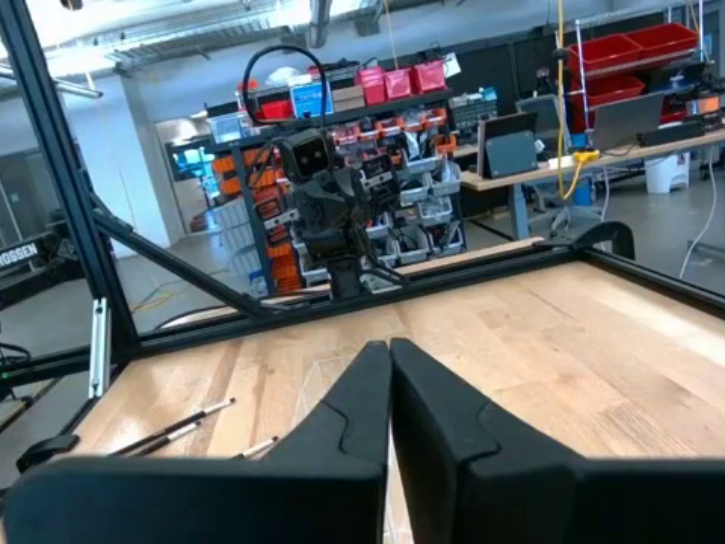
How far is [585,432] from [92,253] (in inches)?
26.66

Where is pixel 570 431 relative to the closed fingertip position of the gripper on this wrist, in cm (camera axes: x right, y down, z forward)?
(15.7, 10.6, 27.9)

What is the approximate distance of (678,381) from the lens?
42.5 centimetres

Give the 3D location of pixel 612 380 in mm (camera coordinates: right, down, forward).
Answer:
(222, 96, 446)

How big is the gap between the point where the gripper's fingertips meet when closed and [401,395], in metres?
0.023

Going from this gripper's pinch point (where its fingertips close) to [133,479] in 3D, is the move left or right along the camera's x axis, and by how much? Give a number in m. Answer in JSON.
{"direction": "left", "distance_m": 0.020}

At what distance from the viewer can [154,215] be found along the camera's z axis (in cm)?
440.1

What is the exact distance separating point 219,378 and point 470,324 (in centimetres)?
32.9

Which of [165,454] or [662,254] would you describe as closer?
[165,454]

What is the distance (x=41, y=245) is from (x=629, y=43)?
378.9 cm

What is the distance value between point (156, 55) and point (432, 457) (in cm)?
491.2

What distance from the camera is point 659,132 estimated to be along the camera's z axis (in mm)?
2214

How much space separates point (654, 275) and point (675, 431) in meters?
0.314

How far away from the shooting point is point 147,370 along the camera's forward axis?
70.0 cm

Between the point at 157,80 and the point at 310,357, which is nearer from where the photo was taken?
the point at 310,357

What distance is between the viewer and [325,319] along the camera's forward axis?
75.0cm

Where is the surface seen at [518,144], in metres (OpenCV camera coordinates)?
(0.690, -0.568, 2.210)

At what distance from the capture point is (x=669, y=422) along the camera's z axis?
377 millimetres

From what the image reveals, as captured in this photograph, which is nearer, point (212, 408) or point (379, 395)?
point (379, 395)

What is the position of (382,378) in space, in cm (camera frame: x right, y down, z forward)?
(0.3, 1.8, 8.3)

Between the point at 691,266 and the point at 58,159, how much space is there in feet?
9.416

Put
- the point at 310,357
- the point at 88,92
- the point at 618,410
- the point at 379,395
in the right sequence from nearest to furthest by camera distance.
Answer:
the point at 379,395 → the point at 618,410 → the point at 310,357 → the point at 88,92

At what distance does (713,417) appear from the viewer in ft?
1.227

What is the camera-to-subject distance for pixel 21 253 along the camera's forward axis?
0.854 metres

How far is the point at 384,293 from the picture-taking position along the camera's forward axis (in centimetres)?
76.9

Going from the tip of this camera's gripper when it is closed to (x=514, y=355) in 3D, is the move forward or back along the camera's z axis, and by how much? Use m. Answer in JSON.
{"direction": "forward", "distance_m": 0.413}

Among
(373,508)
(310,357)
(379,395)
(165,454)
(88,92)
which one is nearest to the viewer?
(373,508)
